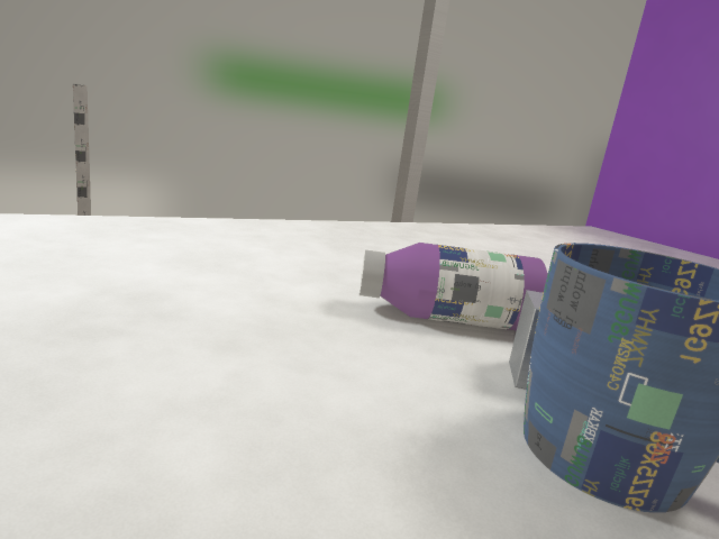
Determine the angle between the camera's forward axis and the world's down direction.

74 degrees

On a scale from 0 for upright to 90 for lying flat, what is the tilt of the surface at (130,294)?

90 degrees

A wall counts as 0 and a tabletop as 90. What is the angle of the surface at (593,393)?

4 degrees

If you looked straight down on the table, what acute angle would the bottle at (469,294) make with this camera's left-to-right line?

1 degree

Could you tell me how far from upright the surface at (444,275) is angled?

28 degrees

